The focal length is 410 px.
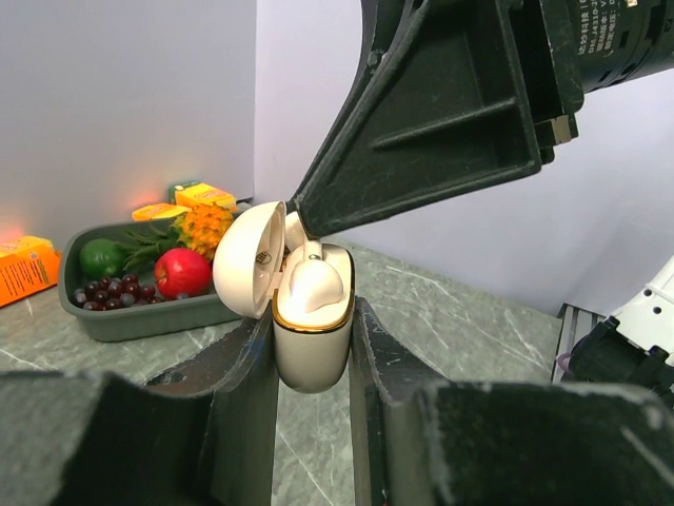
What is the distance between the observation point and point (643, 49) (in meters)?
0.156

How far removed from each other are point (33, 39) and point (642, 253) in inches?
36.87

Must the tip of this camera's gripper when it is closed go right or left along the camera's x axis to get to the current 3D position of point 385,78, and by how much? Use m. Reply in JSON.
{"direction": "right", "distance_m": 0.022}

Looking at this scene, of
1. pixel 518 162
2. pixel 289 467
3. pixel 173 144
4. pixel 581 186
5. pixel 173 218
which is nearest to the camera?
pixel 518 162

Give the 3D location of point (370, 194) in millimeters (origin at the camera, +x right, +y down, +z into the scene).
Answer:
(11, -20, 134)

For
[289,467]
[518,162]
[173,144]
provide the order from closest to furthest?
[518,162] → [289,467] → [173,144]

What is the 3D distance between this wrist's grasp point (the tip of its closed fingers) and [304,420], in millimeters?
359

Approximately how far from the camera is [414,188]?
13.6 centimetres

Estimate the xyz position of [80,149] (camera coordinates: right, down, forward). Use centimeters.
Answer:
(-41.4, -17.3, 66.3)

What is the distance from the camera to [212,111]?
833 mm

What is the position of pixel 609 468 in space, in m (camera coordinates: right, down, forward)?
(0.020, 0.016, 0.030)

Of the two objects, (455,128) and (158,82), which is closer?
(455,128)

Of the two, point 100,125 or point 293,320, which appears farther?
point 100,125

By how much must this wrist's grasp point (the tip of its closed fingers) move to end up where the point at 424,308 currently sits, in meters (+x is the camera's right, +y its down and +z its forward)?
(0.152, 0.068, 0.526)

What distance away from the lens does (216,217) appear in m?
0.675

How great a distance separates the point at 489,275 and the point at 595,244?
0.183 meters

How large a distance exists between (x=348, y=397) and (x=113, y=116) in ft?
1.938

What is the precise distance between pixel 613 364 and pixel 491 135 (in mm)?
370

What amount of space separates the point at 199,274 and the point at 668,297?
55.0 cm

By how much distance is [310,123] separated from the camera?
0.854 metres

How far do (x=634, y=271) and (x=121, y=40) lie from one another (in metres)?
0.892

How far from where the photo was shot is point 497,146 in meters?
0.137

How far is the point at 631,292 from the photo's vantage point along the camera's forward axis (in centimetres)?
66.1

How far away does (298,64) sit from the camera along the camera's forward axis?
2.676 feet

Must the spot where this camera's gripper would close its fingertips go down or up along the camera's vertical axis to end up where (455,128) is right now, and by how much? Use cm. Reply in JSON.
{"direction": "up", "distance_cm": 6.0}

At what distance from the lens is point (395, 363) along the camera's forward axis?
0.285 ft

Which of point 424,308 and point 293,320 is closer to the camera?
point 293,320
